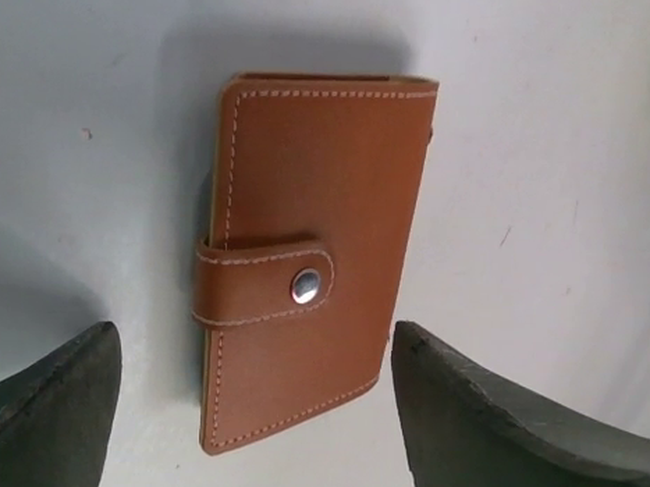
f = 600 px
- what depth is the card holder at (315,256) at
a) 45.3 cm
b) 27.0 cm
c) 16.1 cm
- c
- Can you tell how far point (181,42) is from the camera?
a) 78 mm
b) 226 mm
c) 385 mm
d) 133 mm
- d
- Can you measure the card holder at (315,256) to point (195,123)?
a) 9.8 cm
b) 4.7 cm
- b
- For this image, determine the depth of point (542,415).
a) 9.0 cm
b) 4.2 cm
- a
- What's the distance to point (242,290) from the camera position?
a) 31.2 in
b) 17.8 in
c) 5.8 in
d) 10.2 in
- c
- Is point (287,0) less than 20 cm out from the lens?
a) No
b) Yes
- b
